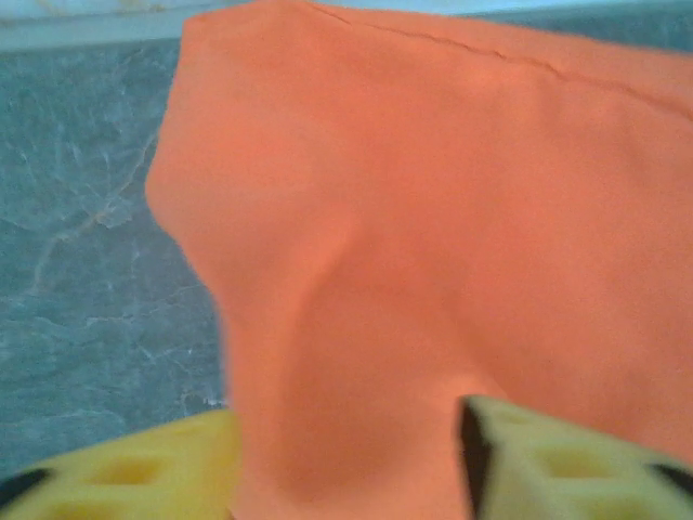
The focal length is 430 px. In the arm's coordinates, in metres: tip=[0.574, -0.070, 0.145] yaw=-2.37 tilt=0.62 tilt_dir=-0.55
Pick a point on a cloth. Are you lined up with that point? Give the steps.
Cloth: pixel (425, 210)
Spot straight below the gripper: (392, 365)
Offset right in the image ≈ 0.019 m
Offset up in the image ≈ 0.077 m
Image right, in the arm's axes = (cos(yaw), sin(yaw)) = (cos(-2.37), sin(-2.37)) = (-0.717, -0.697)
Image up, in the arm's axes = (-sin(yaw), cos(yaw)) = (0.697, -0.717)
Move = offset right × image right + offset up × image up = 0.019 × (-0.717, -0.697) + 0.077 × (0.697, -0.717) = (0.040, -0.068) m
Goal = tip + move = (0.574, -0.070) + (0.040, -0.068) = (0.614, -0.138) m
Distance to move = √(0.040² + (-0.068)²) = 0.079 m
Lined up (within 0.02 m)? 0.079 ≥ 0.02, so no
